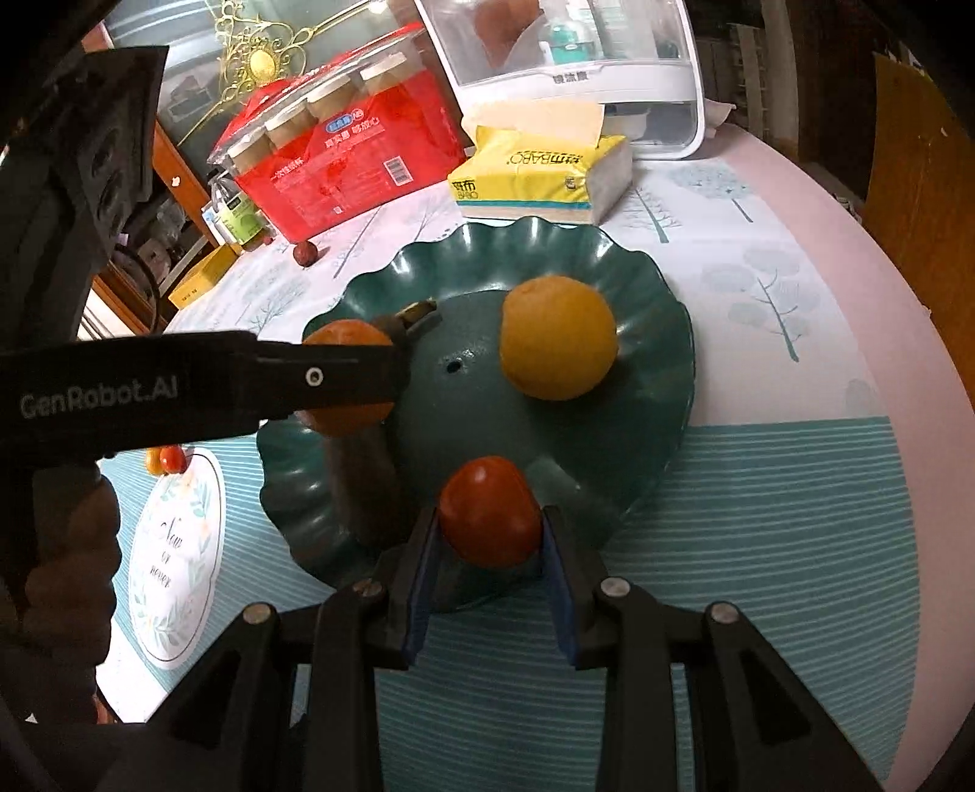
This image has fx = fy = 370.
[request] left or right: which way does the blackened banana at [359, 488] go to reach the yellow-orange citrus fruit at [557, 337]?
[reply] Right.
[request] How far should the yellow-orange citrus fruit at [557, 337] move left/right, up/down and forward/back, in the camera's frame, to reach where the red tomato at [490, 512] is? Round it.
[reply] 3 centimeters to the left; 6 centimeters down; 3 centimeters back.
[request] Toward the blackened banana at [359, 488] in the image: is the dark green wavy plate at [549, 244] moved up or down?
[reply] Down.
[request] Moving the blackened banana at [359, 488] horizontally to reach the dark green wavy plate at [549, 244]: right or left?
[reply] Right.
[request] Would a finger opening of 5 centimeters be too small for the red tomato at [490, 512]? Answer yes or no.
[reply] No.
